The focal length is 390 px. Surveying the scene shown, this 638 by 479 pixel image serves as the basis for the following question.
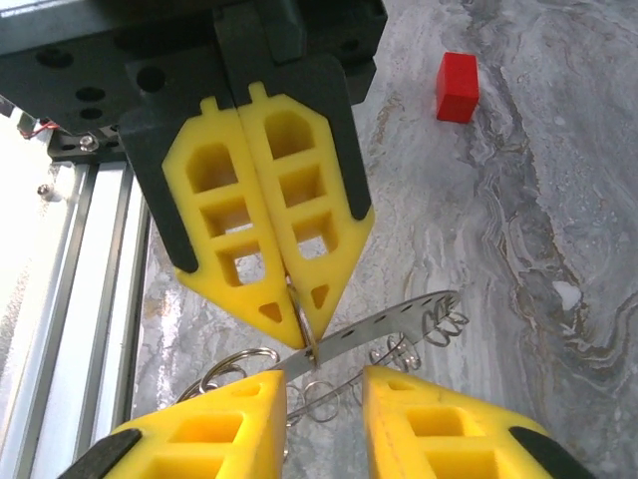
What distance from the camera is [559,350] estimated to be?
24.9 cm

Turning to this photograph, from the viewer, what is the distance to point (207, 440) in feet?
0.240

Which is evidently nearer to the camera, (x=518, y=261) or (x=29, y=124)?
(x=518, y=261)

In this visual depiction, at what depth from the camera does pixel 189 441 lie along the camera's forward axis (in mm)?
70

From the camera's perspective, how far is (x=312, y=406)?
22.9 centimetres

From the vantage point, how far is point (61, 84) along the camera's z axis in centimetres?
9.0

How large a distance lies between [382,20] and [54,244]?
0.277m

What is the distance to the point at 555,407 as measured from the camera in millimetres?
232

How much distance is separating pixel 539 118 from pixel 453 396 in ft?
1.201

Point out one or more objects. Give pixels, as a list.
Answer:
- flat silvery band [404, 317]

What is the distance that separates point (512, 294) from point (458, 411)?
0.227 m

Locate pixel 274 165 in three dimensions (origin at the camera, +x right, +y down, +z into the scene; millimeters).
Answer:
(-10, -17, 89)

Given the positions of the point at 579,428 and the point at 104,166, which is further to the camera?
the point at 104,166

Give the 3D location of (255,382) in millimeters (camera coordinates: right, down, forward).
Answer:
(-14, 31, 83)

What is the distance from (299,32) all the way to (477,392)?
22.7cm

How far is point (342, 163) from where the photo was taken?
92mm

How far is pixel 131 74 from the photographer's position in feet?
0.290

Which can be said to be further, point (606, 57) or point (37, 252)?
point (606, 57)
